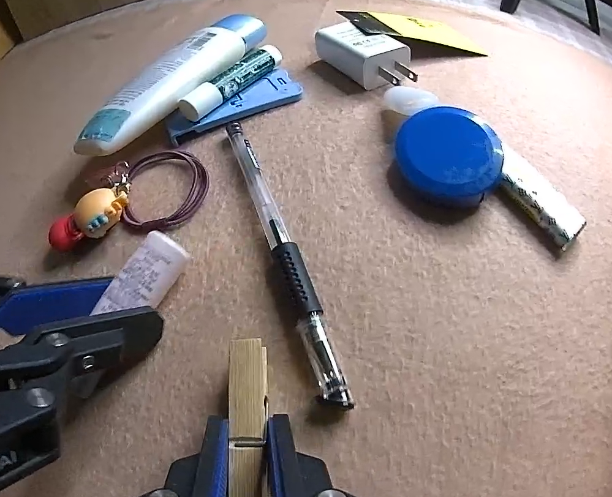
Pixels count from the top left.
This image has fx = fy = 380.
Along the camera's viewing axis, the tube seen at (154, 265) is fourteen centimetres out.
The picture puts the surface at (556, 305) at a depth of thirteen centimetres.
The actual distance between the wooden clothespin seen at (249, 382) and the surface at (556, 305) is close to thirteen centimetres.
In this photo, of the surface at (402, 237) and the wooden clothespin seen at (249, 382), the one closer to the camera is the wooden clothespin seen at (249, 382).
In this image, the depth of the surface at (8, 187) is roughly twenty-one centimetres.
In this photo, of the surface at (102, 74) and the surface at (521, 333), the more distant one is the surface at (102, 74).
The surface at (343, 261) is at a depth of fifteen centimetres.
